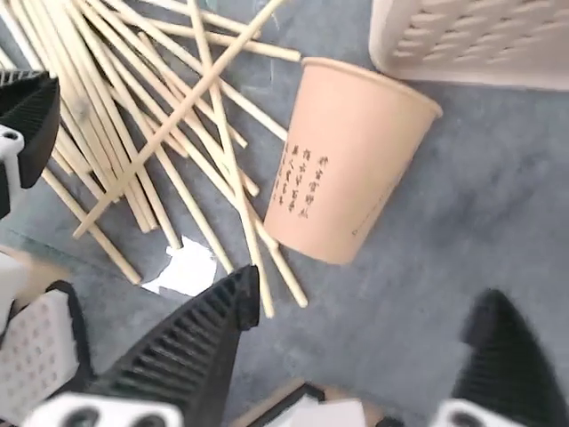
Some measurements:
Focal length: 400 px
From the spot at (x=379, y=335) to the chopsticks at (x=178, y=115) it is 18.0 centimetres.
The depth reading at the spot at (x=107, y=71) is 24.5 centimetres.
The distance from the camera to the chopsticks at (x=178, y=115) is 24.3 centimetres.
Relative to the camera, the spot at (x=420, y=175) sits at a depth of 23.9 centimetres.
